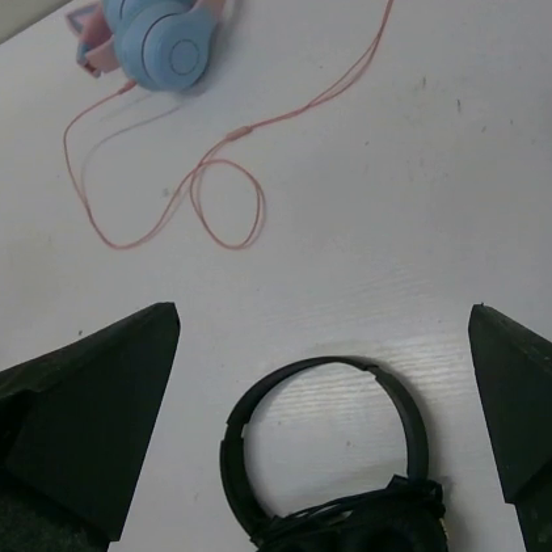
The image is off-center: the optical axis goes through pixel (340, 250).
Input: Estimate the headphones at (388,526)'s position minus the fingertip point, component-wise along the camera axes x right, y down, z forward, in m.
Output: 0.035, 0.151, 0.166
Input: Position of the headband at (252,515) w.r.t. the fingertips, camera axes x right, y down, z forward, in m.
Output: -0.060, 0.178, 0.230
